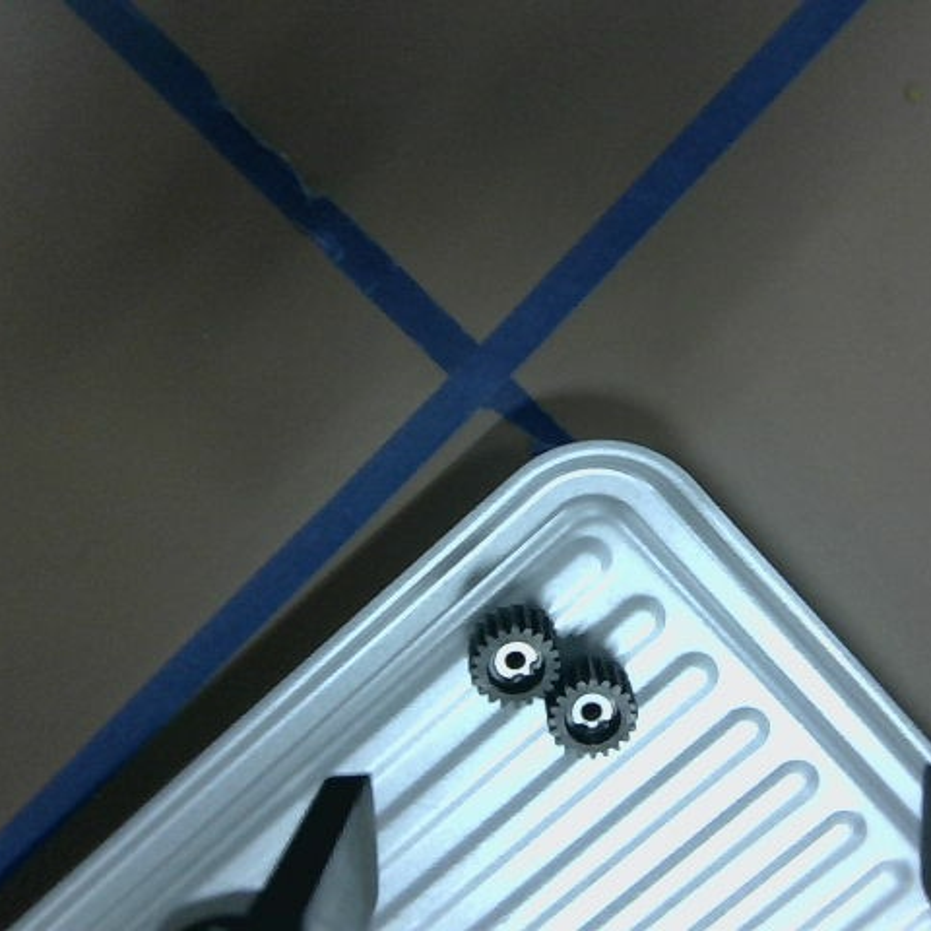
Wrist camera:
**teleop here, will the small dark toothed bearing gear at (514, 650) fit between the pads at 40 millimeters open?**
yes

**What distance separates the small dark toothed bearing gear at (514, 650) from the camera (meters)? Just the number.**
0.208

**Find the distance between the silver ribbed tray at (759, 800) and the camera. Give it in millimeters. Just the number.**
228

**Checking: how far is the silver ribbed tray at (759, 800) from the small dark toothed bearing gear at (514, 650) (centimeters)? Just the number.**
7.6

